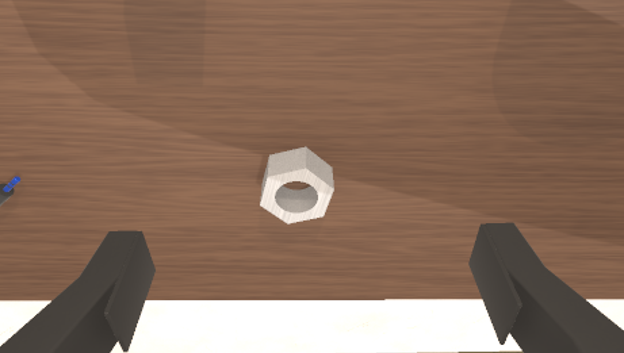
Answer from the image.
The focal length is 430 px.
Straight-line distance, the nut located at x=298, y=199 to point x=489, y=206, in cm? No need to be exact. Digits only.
13
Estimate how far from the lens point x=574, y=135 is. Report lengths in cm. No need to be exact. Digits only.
25
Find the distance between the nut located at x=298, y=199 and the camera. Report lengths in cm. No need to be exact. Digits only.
27
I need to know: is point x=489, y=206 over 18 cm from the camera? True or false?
true
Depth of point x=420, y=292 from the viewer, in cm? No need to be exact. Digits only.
34
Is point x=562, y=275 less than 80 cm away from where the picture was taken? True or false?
true
